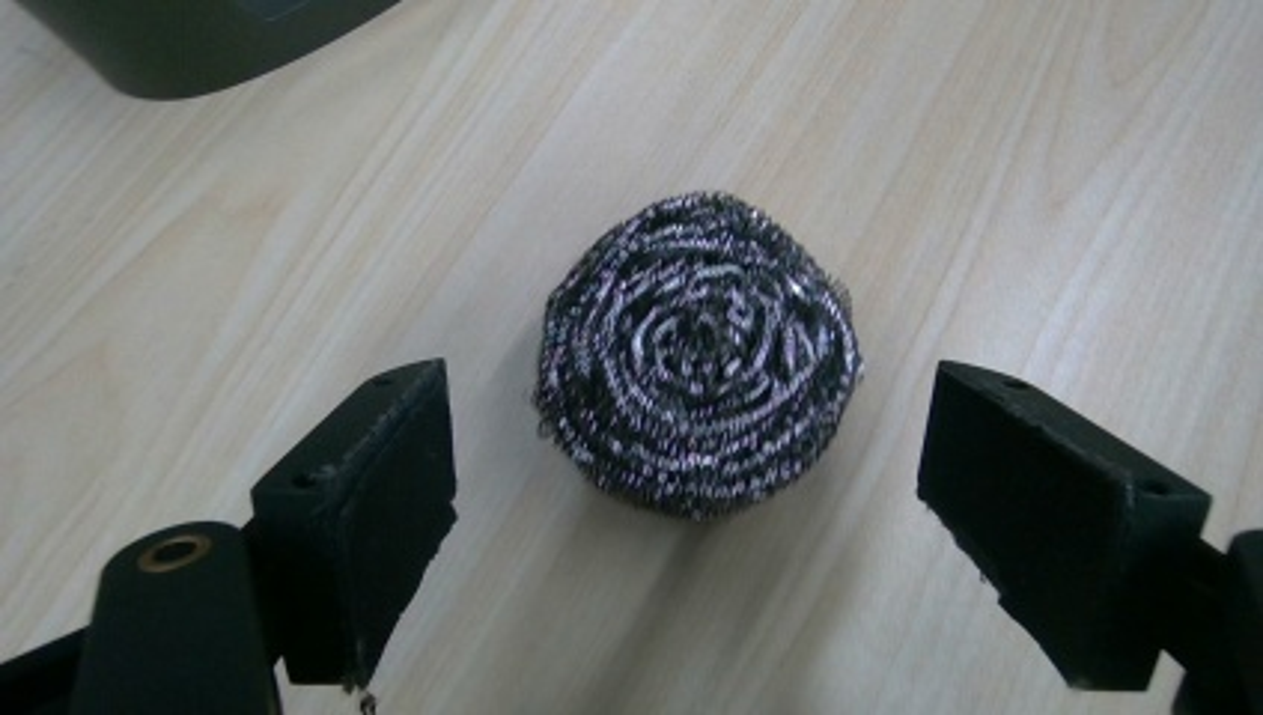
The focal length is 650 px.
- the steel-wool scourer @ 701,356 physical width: 56 millimeters
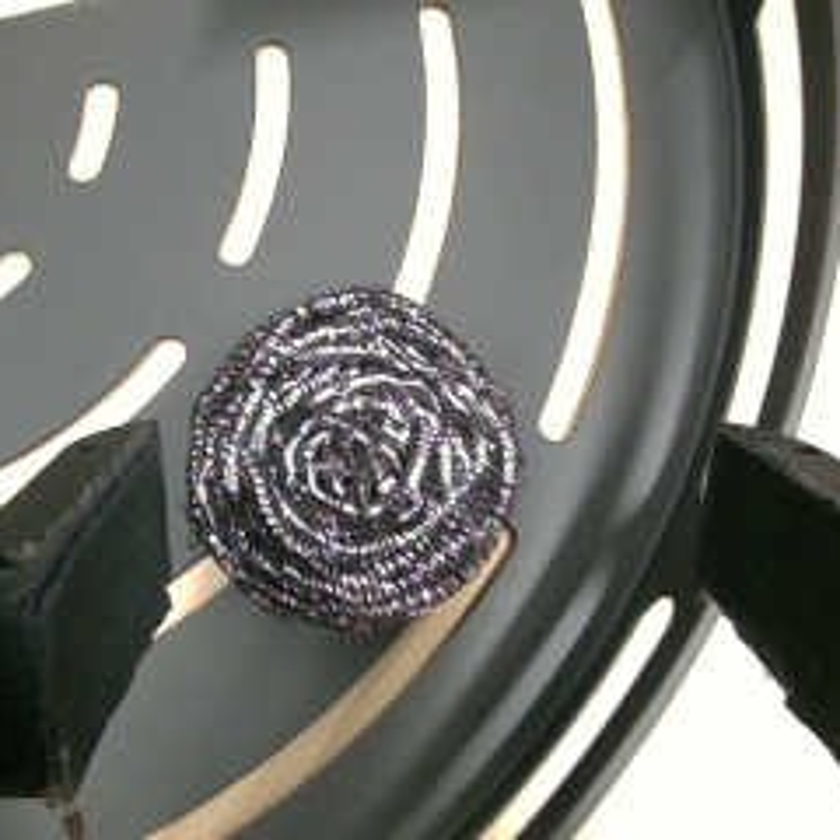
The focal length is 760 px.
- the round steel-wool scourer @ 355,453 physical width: 57 millimeters
